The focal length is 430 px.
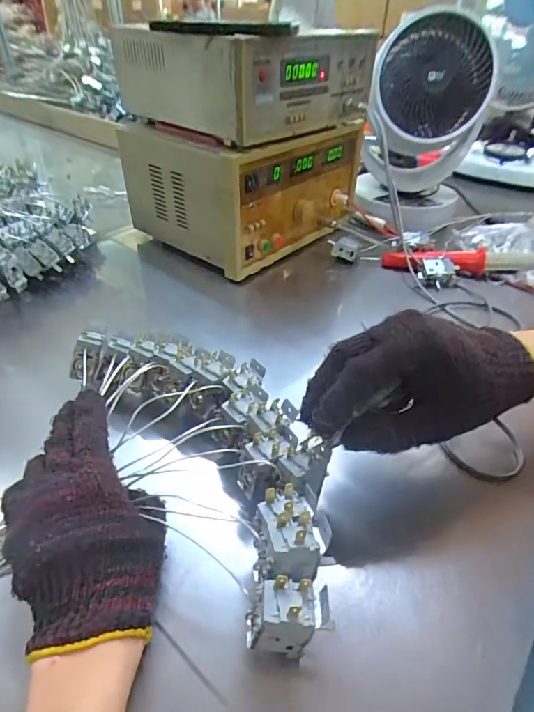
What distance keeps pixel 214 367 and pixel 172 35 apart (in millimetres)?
404

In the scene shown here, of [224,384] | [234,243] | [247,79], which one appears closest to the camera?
[224,384]

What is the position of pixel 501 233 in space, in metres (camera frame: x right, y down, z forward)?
(0.387, -0.203, 0.705)

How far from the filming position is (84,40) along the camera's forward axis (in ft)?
5.194

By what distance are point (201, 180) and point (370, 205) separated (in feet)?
1.198

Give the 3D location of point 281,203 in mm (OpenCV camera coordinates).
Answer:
(23, -235, 655)

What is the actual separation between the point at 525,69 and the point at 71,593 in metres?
1.249

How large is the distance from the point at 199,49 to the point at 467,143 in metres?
0.550

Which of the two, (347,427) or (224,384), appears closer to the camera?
(347,427)

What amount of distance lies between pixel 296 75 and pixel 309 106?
4.7cm

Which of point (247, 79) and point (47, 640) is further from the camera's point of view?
point (247, 79)

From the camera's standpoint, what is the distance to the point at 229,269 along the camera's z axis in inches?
24.78

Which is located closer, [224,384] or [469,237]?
[224,384]

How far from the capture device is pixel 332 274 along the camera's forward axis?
691mm

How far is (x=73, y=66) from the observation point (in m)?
1.294

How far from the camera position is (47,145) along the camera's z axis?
138.5 centimetres

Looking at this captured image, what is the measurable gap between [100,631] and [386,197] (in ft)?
2.565

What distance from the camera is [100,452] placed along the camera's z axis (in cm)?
29.1

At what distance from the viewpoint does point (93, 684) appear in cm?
22.2

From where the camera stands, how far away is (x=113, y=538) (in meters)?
0.262

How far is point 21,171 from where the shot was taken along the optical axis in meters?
0.721

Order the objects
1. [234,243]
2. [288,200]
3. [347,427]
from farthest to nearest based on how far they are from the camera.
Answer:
[288,200], [234,243], [347,427]

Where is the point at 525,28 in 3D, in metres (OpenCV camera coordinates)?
(0.518, -0.657, 0.856)
